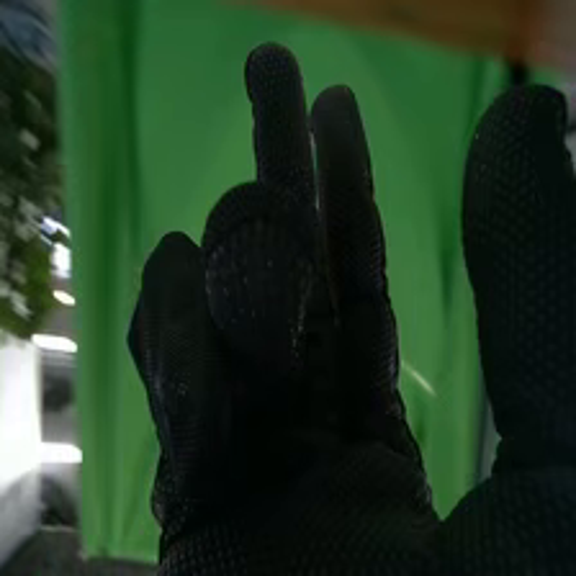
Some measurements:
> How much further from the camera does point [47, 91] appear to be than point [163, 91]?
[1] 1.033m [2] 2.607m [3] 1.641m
1
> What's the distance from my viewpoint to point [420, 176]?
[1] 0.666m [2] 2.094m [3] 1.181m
3
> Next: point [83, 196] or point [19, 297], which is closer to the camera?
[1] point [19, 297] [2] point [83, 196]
2
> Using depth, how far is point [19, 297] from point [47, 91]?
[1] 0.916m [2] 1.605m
1
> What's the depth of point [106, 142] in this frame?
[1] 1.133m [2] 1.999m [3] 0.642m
1
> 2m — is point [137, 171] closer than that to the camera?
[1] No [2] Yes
2
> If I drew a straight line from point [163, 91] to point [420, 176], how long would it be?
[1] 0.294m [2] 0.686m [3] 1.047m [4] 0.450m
3
